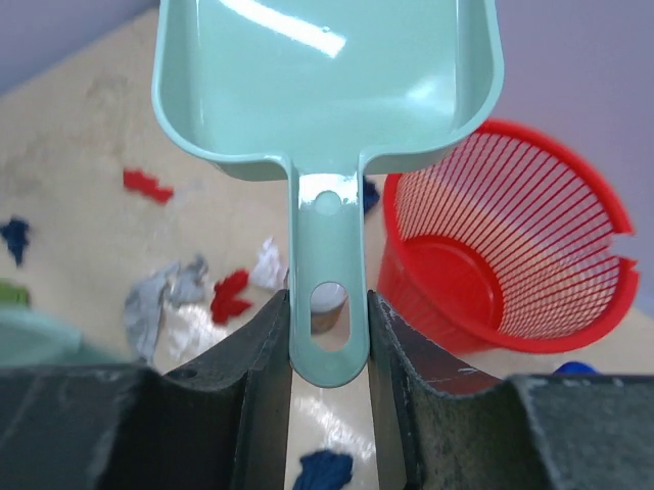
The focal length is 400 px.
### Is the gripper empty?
No, it isn't.

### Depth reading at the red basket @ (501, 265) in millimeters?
around 567 mm

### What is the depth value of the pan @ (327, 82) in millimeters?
around 179 mm

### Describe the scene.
A dark gripper holds a pale mint-green dustpan by its handle above a light-coloured surface. A red slotted basket stands on the right, and crumpled pieces in red, grey, white and dark blue are scattered around. Part of another pale green object shows at the left edge.

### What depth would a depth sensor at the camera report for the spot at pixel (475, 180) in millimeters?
around 506 mm

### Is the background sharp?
No, the background looks somewhat soft and blurry.

